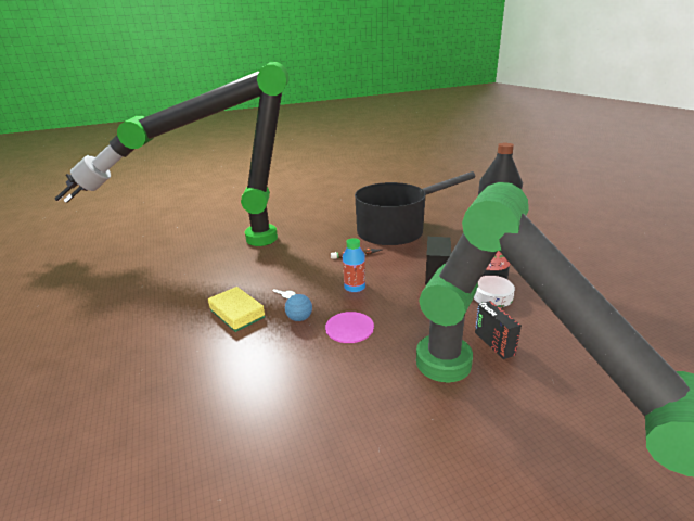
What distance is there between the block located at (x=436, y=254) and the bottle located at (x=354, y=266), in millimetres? 187
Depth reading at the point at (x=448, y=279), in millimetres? 659
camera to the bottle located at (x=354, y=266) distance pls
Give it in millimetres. 961
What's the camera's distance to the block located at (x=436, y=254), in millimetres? 970
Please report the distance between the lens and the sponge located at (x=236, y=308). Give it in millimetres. 899
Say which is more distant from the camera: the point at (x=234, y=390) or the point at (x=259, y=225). point at (x=259, y=225)
